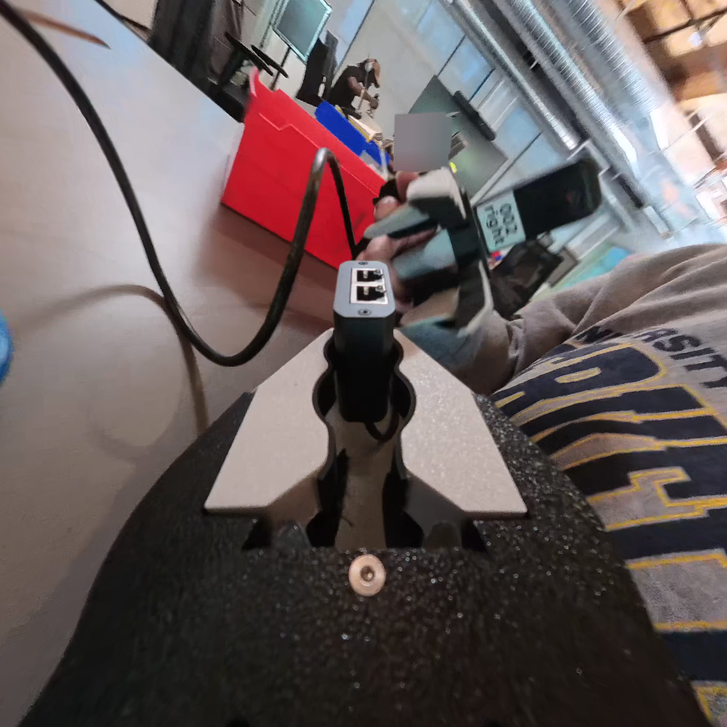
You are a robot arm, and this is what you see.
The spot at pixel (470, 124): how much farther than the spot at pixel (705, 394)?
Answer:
Roughly 4.659 metres.
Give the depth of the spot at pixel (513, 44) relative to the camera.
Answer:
Roughly 4.488 metres.
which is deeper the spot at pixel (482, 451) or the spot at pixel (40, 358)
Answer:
The spot at pixel (40, 358).
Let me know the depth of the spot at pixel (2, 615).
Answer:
Roughly 0.087 metres.
